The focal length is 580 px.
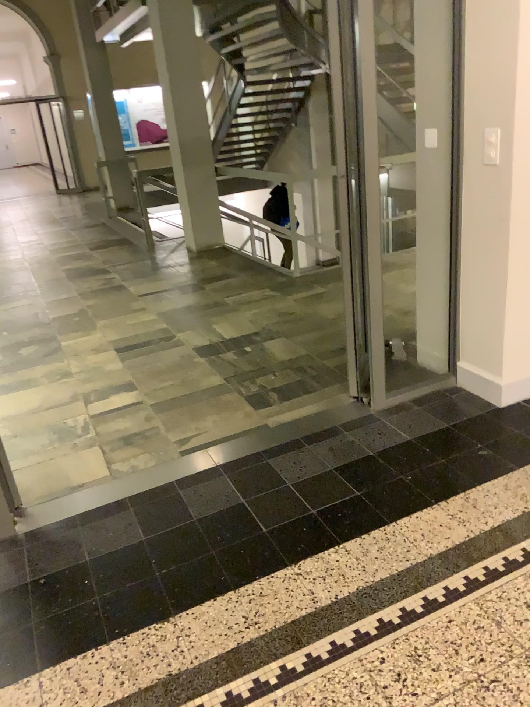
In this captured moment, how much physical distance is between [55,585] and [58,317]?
3.14 metres

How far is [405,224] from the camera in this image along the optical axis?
398 centimetres

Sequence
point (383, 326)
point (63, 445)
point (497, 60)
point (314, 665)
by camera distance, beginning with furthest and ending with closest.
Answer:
point (383, 326) → point (63, 445) → point (497, 60) → point (314, 665)

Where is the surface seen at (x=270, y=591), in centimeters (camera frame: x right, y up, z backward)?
(2, -77, -183)

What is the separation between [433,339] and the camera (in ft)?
10.0

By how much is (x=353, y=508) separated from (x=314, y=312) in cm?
227

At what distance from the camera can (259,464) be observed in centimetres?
249

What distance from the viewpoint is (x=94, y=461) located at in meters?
2.64

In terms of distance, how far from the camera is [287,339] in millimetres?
3797

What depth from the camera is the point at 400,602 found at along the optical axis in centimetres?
173

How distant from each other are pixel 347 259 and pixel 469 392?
0.89m

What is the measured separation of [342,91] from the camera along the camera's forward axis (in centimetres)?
235

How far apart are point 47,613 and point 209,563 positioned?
0.53m

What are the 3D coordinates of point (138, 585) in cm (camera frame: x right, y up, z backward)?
(-41, -78, -191)

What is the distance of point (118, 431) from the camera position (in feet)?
9.46

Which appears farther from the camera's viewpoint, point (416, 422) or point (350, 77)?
point (416, 422)

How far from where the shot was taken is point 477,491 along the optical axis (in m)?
2.15

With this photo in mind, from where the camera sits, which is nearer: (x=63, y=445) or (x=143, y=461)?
(x=143, y=461)

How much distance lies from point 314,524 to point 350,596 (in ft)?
1.15

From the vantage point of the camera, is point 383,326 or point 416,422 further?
point 383,326

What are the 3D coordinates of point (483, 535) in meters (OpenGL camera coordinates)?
(0.73, -0.63, -1.94)

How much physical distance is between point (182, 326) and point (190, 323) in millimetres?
73

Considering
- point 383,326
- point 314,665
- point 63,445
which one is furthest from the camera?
point 383,326
